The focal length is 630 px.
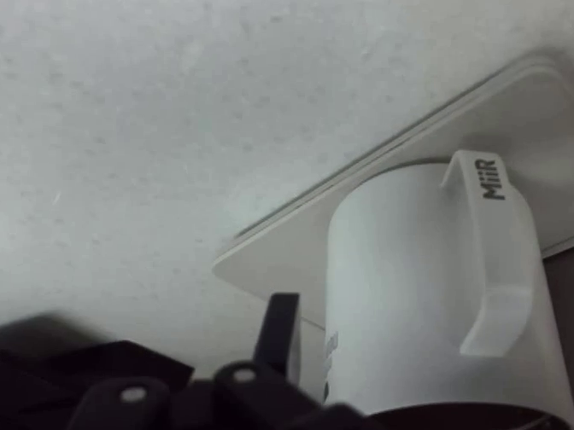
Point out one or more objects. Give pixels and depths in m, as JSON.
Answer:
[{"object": "tray", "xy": [562, 155], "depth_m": 0.227}, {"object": "mug", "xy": [391, 282], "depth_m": 0.202}]

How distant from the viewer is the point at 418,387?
0.178 meters

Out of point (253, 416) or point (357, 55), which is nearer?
point (253, 416)

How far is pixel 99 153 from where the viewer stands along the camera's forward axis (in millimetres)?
283

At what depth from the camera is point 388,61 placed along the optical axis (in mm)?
230

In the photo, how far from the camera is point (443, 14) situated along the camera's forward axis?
21.3 cm

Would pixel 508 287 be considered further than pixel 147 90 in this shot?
No

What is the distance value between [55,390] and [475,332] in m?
0.305

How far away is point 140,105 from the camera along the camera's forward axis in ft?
0.852

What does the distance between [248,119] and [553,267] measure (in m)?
0.151

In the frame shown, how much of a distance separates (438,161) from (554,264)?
86 millimetres

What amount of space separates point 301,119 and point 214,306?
0.162 m

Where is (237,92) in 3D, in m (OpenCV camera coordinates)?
(-0.019, -0.047, 0.249)

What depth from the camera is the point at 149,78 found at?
0.814ft

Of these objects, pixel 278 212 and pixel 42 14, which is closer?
pixel 42 14

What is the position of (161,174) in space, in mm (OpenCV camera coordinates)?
(-55, -18, 290)

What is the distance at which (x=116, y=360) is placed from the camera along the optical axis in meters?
0.422

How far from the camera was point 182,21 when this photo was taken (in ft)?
0.745
